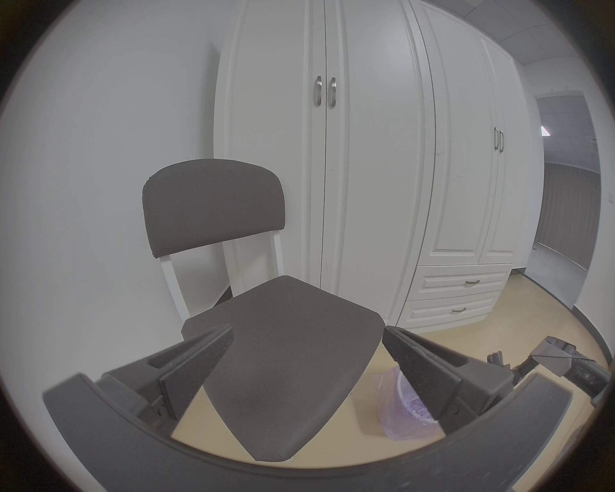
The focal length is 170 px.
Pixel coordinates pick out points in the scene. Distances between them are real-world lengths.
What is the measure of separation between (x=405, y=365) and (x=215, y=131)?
72.6cm

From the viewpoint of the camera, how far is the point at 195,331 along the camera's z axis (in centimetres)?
31.3

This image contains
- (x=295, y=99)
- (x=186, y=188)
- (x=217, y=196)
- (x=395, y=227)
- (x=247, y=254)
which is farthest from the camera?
(x=247, y=254)

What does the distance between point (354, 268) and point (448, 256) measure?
0.44 m

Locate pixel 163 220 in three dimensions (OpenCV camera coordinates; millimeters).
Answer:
(-297, -54, 276)

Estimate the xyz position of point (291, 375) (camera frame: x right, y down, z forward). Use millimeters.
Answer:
(-26, 220, 239)

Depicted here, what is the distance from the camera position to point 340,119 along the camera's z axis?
1.470ft

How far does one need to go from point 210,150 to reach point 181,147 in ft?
0.73

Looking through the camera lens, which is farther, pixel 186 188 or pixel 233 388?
pixel 186 188

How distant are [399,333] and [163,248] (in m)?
0.41

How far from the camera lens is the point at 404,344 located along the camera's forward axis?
0.07 m

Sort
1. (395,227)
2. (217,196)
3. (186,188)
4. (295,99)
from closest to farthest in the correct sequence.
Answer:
(186,188) < (217,196) < (295,99) < (395,227)

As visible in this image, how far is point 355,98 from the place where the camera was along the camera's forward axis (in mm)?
416

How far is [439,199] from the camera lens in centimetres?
51.1

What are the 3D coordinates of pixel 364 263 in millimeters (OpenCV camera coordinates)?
(224, 65, 622)

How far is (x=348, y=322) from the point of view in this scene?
1.183 ft

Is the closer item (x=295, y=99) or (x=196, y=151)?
(x=295, y=99)

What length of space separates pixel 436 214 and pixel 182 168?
2.658 feet

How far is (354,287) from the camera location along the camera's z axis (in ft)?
2.17

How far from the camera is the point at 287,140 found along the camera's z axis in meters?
0.48

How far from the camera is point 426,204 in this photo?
1.717 feet

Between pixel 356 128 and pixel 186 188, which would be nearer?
pixel 186 188

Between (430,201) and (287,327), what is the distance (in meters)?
0.64
